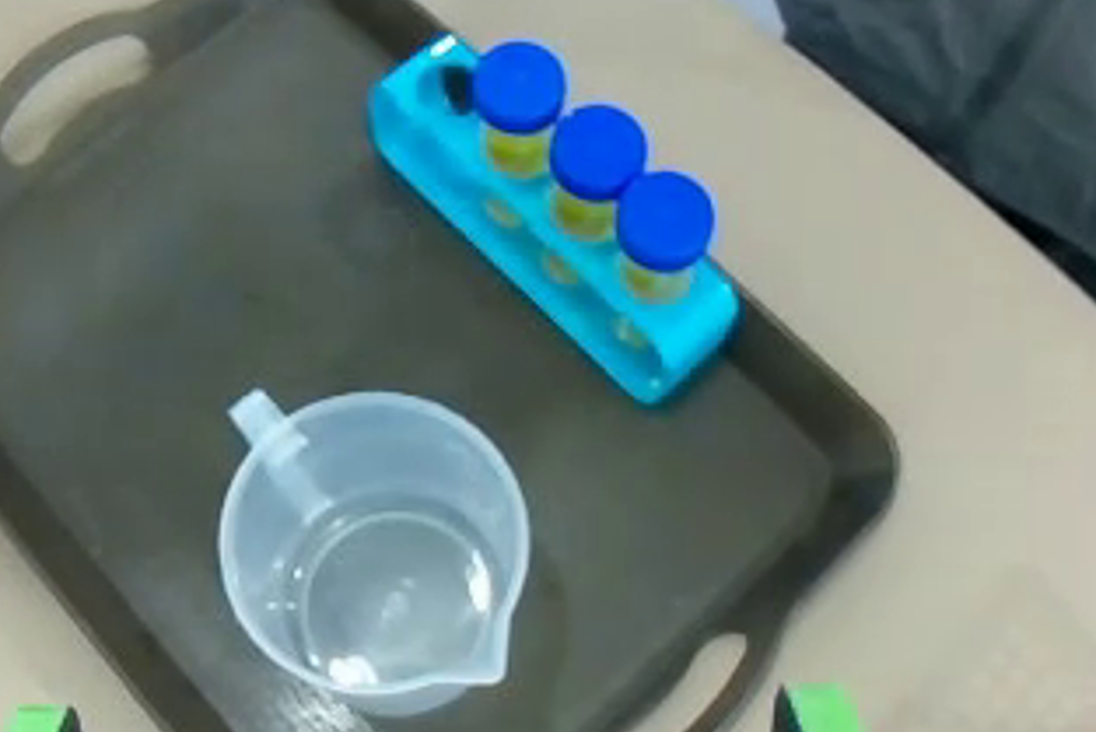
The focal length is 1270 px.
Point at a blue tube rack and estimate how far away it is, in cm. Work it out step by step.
Position in the image: (428, 138)
Edge pixels: (396, 69), (706, 363)
Span in the image = √((706 − 396)² + (363 − 69)²) = 427 px
Real span ≈ 17.5 cm
Distance from the camera = focal length × real span / span in the image = 1270 × 17.5 / 427 = 52.0 cm
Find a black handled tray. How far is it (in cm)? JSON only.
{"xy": [211, 236], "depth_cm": 55.7}
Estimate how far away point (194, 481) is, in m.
0.514
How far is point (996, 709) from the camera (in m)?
0.463
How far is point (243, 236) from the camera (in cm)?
55.6
